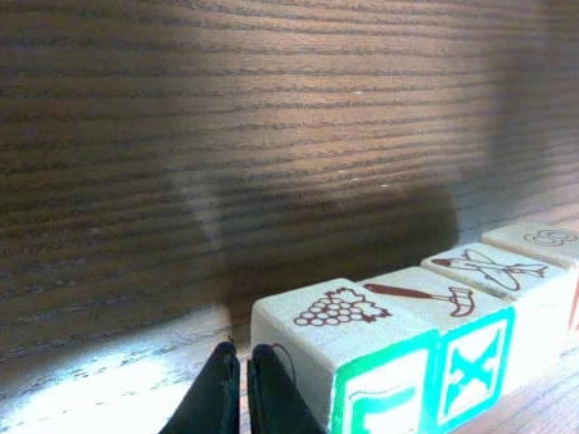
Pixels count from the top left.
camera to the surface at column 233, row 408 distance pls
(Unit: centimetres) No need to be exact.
about 7 centimetres

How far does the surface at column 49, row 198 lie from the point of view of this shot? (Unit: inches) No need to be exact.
about 3 inches

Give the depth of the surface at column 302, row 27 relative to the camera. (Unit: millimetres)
about 111 millimetres

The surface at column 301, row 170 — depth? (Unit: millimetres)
about 120 millimetres

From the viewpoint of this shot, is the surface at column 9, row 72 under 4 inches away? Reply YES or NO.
YES

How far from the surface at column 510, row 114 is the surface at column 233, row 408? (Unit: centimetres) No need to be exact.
about 17 centimetres

